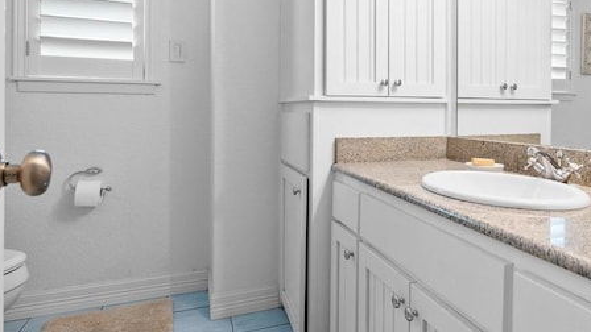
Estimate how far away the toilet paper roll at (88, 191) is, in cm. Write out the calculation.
Endpoints: (73, 192), (103, 192)
Real size ≈ 14.7 cm
Size in pixels = 103 - 73 = 30 px
Focal length ≈ 400 px
Distance = focal length * real size / size in pixels = 400 * 14.7 / 30 = 196.0 cm
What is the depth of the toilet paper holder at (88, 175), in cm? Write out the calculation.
Endpoints: (64, 184), (111, 187)
Real size ≈ 24.5 cm
Size in pixels = sqrt((111 - 64)^2 + (187 - 184)^2) = 47 px
Distance = focal length * real size / size in pixels = 400 * 24.5 / 47 = 208.5 cm
